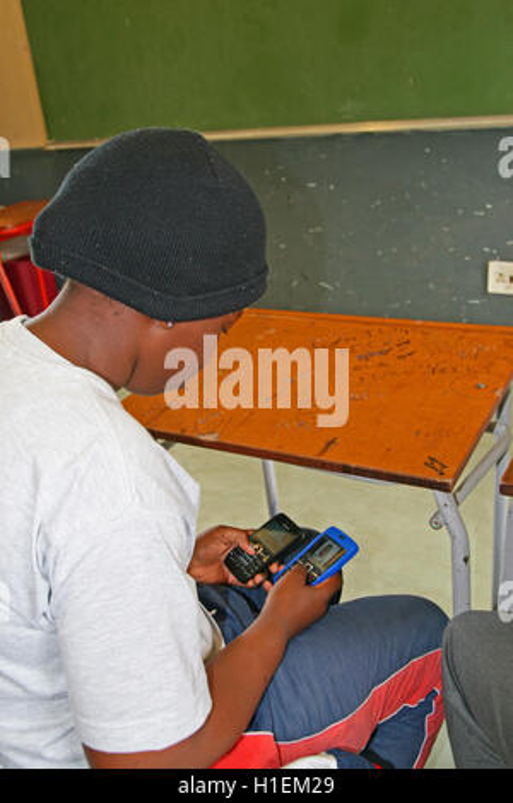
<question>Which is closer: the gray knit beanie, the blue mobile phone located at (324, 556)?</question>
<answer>gray knit beanie</answer>
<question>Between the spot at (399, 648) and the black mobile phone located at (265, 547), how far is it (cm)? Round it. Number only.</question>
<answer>19</answer>
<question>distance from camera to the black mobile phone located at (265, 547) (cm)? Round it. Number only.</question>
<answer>123</answer>
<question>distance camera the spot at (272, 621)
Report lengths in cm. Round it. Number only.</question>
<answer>106</answer>
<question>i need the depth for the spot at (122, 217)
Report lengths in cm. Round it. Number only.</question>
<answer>87</answer>
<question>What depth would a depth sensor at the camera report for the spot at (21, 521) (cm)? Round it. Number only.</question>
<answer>82</answer>
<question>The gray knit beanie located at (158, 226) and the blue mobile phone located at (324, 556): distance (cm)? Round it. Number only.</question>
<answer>47</answer>
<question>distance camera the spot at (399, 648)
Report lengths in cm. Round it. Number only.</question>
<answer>115</answer>
